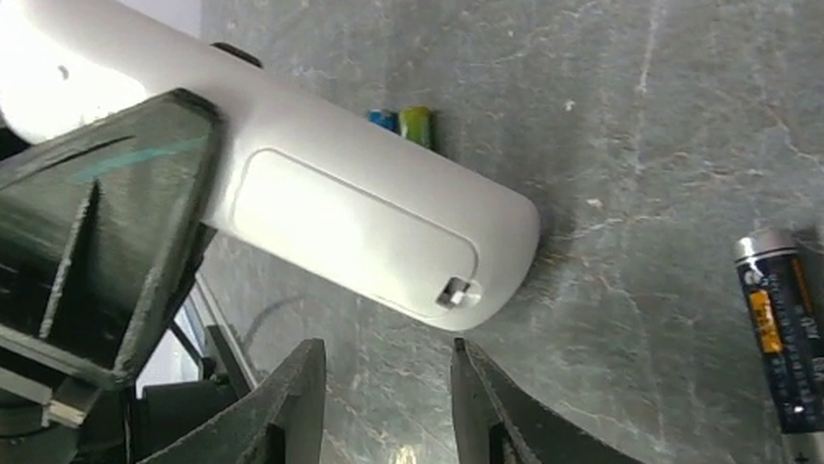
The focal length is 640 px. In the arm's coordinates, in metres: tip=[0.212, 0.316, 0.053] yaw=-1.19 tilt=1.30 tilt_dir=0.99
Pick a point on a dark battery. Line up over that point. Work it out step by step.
Dark battery: pixel (803, 387)
Going straight down, the gripper lands at: (542, 343)
Error right in the image ~ 0.073 m
Error up in the image ~ -0.002 m
Image right, in the arm's axes = (cos(yaw), sin(yaw)) = (cos(-1.19), sin(-1.19)) = (0.372, -0.928)
Image up, in the arm's axes = (-sin(yaw), cos(yaw)) = (0.928, 0.372)
Move = error right * image right + error up * image up = 0.073 * (0.372, -0.928) + (-0.002) * (0.928, 0.372) = (0.025, -0.068) m
Goal = tip + move = (0.212, 0.316) + (0.025, -0.068) = (0.237, 0.248) m
Distance to move = sqrt(0.025**2 + (-0.068)**2) = 0.072 m
Already lined up (within 0.02 m)? 0.072 >= 0.02, so no
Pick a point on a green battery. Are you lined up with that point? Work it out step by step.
Green battery: pixel (415, 118)
Going straight down, the gripper lands at: (542, 343)
Error right in the image ~ -0.050 m
Error up in the image ~ 0.071 m
Image right, in the arm's axes = (cos(yaw), sin(yaw)) = (cos(-1.19), sin(-1.19)) = (0.372, -0.928)
Image up, in the arm's axes = (-sin(yaw), cos(yaw)) = (0.928, 0.372)
Move = error right * image right + error up * image up = -0.050 * (0.372, -0.928) + 0.071 * (0.928, 0.372) = (0.047, 0.073) m
Goal = tip + move = (0.212, 0.316) + (0.047, 0.073) = (0.259, 0.389) m
Distance to move = sqrt(0.047**2 + 0.073**2) = 0.087 m
Lined up (within 0.02 m)? 0.087 >= 0.02, so no
